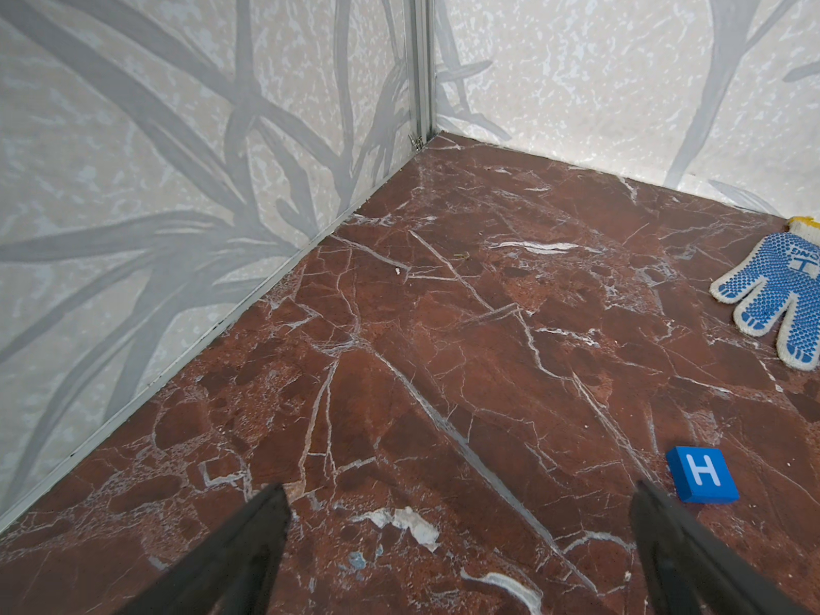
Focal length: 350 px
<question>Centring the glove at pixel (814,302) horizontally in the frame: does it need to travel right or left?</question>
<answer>left</answer>
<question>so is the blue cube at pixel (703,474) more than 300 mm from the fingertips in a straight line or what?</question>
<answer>nope</answer>
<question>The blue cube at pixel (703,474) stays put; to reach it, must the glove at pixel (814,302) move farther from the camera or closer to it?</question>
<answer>closer</answer>
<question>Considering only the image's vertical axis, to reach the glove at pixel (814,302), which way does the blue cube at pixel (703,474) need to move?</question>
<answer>up</answer>
